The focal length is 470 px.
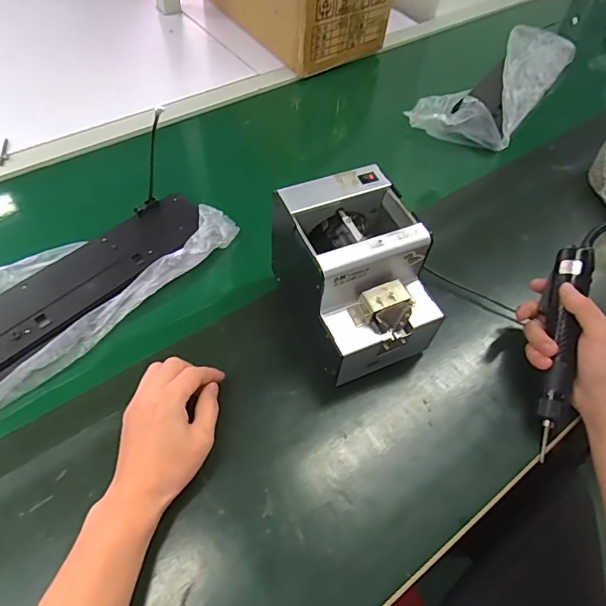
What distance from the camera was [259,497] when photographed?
453mm

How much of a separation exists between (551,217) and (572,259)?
0.733 ft

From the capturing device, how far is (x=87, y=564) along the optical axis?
1.187 feet

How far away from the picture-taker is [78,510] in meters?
0.441

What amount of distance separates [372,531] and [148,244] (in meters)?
0.434

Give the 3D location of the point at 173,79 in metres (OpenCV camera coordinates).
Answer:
(-0.254, -0.438, 0.915)

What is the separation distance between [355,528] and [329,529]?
0.083 feet

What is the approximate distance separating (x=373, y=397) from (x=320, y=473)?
0.105 m

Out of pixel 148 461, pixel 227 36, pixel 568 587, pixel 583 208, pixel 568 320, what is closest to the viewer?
pixel 148 461

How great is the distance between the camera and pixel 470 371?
54.2cm

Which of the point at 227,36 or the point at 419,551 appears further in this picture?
the point at 227,36

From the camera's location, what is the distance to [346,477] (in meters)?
0.470

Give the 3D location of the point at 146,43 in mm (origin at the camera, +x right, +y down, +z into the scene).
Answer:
(-330, -548, 984)

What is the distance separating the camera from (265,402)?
1.686ft

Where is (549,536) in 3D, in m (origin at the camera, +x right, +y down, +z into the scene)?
(0.313, 0.296, 0.591)

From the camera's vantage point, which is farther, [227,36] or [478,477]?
[227,36]

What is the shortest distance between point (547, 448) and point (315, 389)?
253 millimetres

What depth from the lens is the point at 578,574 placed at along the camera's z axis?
1.881 ft

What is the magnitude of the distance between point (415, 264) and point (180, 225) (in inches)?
12.72

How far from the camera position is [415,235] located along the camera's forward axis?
0.466 metres

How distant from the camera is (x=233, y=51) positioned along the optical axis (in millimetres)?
930

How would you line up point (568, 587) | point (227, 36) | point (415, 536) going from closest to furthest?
point (415, 536) → point (568, 587) → point (227, 36)

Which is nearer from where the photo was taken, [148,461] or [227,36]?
[148,461]
